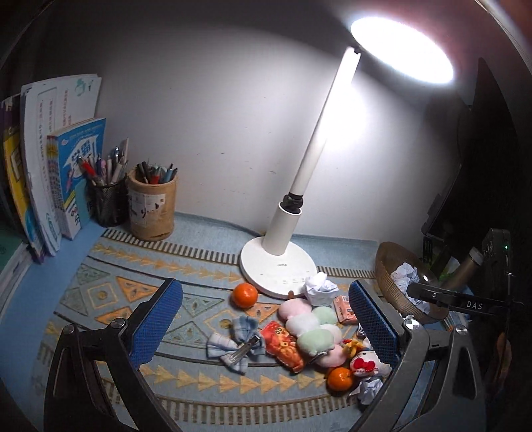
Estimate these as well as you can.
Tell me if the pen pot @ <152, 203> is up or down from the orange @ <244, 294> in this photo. Up
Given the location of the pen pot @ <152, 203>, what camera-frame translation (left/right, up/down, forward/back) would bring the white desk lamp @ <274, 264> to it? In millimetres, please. 210 mm to the left, 114 mm up, 76 mm back
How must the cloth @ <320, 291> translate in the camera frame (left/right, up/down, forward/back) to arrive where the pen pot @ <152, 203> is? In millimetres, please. 278 mm to the left, 140 mm up, 14 mm forward
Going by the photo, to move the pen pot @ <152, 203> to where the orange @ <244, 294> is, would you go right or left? Right
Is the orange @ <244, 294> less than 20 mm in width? No
